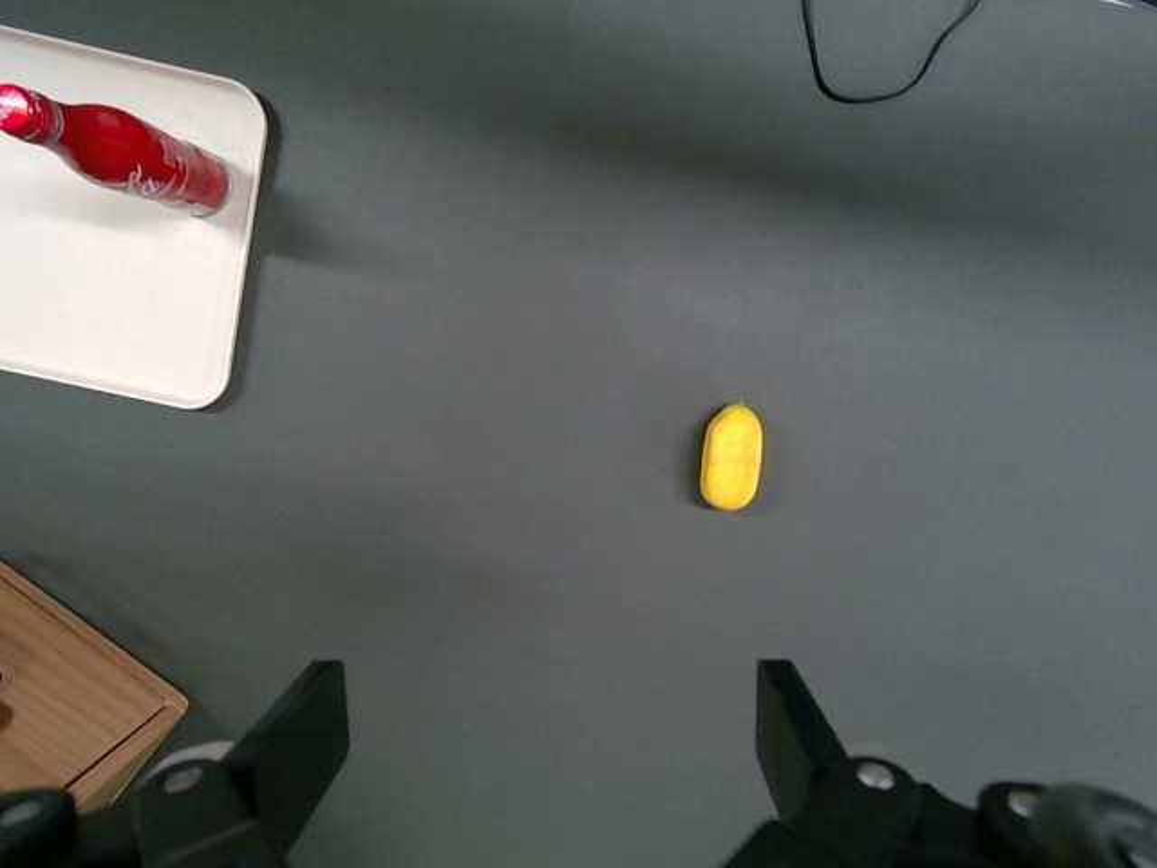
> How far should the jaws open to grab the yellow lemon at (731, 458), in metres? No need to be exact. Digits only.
0.05
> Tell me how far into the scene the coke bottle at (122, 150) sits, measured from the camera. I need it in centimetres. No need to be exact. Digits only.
45
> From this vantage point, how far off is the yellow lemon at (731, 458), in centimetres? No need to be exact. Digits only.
56
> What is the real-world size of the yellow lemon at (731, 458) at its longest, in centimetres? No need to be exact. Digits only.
9
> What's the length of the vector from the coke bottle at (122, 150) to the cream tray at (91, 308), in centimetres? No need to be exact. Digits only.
19
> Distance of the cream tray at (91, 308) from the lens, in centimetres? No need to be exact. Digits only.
57
